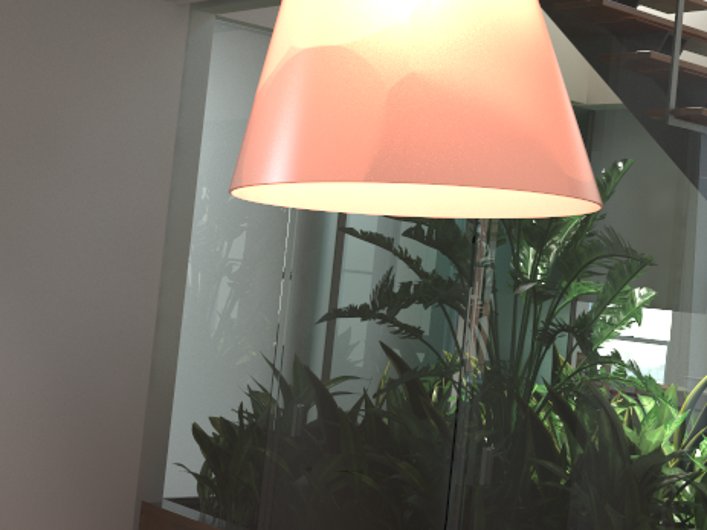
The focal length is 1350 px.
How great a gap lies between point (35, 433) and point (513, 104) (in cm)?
413

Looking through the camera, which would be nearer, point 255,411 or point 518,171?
point 518,171

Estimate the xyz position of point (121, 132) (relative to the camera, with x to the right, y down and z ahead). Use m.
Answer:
(-0.86, -0.50, 5.14)

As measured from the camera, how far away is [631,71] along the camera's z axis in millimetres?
3428

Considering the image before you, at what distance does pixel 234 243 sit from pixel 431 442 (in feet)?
4.27

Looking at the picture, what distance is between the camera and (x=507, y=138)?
114 cm

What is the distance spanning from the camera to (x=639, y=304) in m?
3.35

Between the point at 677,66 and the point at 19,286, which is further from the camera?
the point at 19,286

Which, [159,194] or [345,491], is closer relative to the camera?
[345,491]

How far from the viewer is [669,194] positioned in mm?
3299

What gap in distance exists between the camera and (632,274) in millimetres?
3372

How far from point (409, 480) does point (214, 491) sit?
43.2 inches

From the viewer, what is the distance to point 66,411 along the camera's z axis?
5.08 m

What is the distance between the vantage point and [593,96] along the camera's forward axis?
353 cm

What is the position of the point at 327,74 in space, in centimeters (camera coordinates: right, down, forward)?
(-2, -16, 116)

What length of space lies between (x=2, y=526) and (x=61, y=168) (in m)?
1.28

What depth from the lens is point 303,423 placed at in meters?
4.42

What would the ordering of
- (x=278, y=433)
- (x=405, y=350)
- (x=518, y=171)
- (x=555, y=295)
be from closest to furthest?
(x=518, y=171), (x=555, y=295), (x=405, y=350), (x=278, y=433)

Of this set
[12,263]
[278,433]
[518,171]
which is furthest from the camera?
[12,263]

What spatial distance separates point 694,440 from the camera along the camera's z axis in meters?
3.18

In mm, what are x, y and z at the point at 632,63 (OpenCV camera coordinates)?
(719, -519, 3426)

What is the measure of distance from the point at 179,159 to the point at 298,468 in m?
1.43

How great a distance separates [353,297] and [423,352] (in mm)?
383
